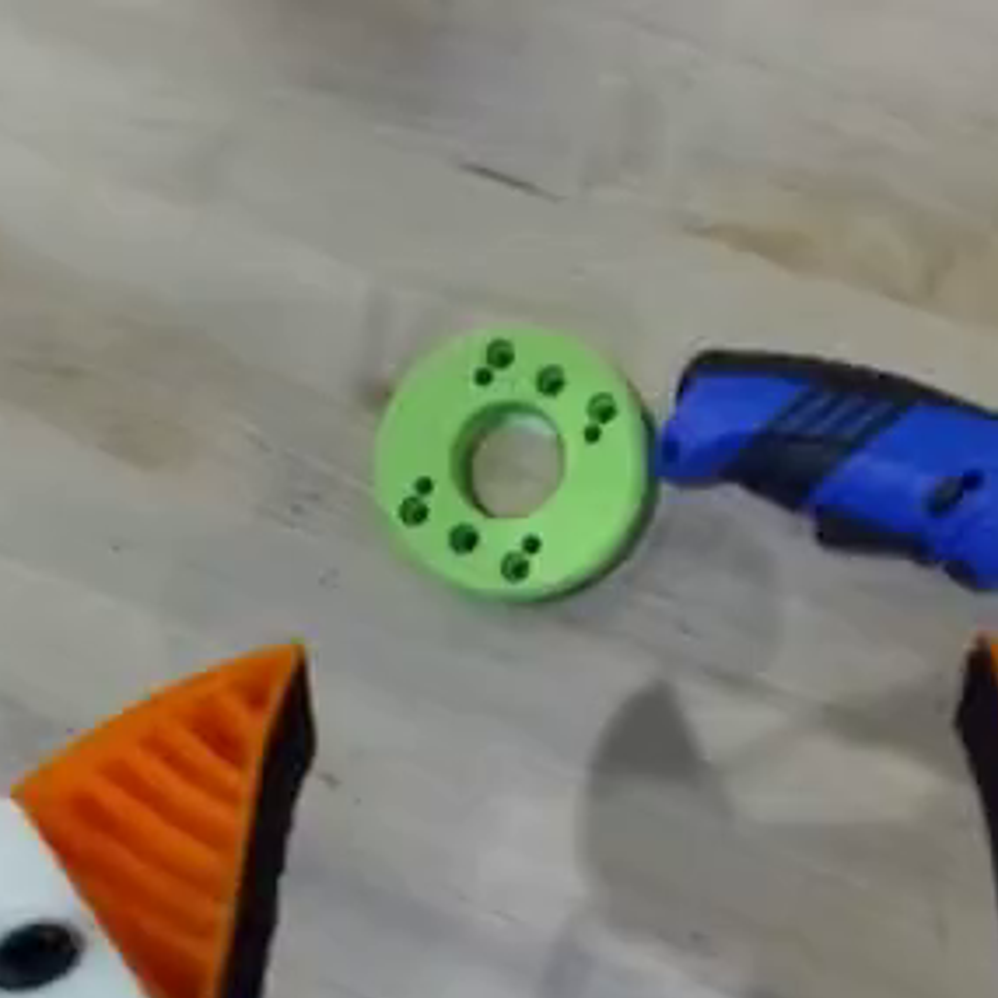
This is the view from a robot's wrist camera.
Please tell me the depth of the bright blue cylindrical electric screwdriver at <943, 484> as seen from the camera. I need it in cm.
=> 36.6 cm.
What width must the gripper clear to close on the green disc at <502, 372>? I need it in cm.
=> 8.7 cm.
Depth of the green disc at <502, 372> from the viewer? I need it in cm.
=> 40.9 cm.
